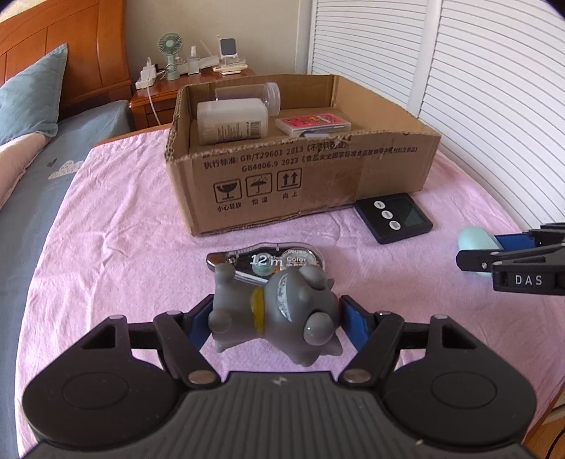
**Looking at this photo, would you say the surface at <249, 238> is nearer to the camera than the surface at <274, 160>? Answer yes or no.**
no

**Looking at this photo, would you say the surface at <315, 297> is nearer to the camera than the surface at <385, 285>? Answer yes or no.**
yes

**What is the distance between the camera and the surface at <441, 268>? [m] Number only.**
0.199

**If I'm looking through this camera, how far away is the surface at <251, 164>? [m] Number only.**
0.180

